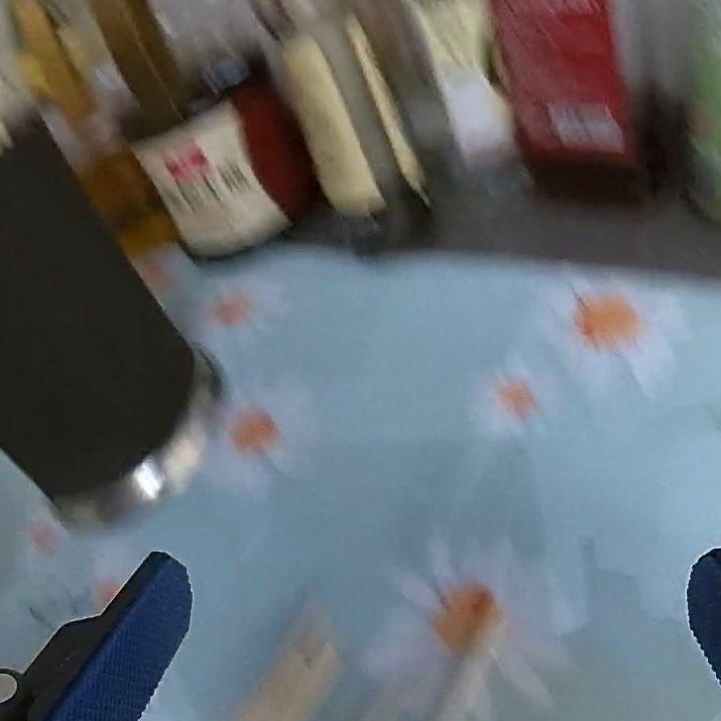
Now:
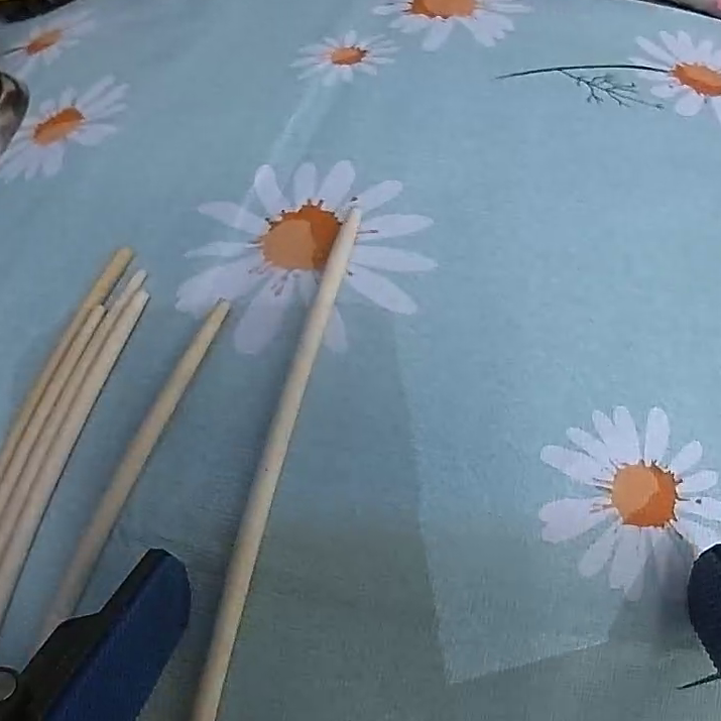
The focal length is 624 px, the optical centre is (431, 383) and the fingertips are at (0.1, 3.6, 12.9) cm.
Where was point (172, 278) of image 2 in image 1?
[362, 640]
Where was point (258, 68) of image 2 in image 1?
[434, 396]
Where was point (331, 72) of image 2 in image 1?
[501, 417]
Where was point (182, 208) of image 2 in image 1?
[369, 563]
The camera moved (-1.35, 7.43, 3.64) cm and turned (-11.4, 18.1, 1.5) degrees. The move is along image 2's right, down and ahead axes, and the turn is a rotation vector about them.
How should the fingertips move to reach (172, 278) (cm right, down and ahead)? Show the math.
Match in image 1: (362, 640)
Lens distortion: too large to triangulate
Depth by eye ≈ 15.2 cm
Right of the camera ≈ -6.8 cm
Down from the camera ≈ -2.7 cm
From the fingertips = (right, down, depth) - fingertips = (-6.8, -2.7, 15.2) - (0.1, 3.6, 12.9) = (-6.9, -6.3, 2.3) cm
Between the fingers? no
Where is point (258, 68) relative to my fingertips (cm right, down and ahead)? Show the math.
Match in image 1: (434, 396)
Lens distortion: too large to triangulate
Depth by eye ≈ 20.0 cm
Right of the camera ≈ -6.3 cm
Down from the camera ≈ -11.5 cm
From the fingertips = (right, down, depth) - fingertips = (-6.3, -11.5, 20.0) - (0.1, 3.6, 12.9) = (-6.4, -15.1, 7.1) cm
Between the fingers? no
